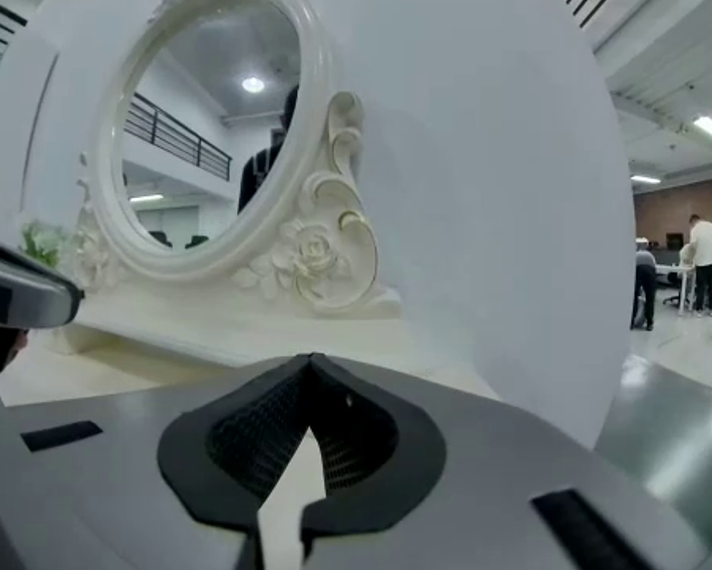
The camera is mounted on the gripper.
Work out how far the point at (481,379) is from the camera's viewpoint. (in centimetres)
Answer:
34.8 centimetres.
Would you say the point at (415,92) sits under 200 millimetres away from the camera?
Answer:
No.
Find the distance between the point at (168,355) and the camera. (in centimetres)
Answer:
32.6 centimetres.
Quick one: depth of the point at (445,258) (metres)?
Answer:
0.327 metres.
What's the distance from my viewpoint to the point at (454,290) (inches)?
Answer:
13.2 inches.
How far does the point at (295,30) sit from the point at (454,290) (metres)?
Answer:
0.496 metres.
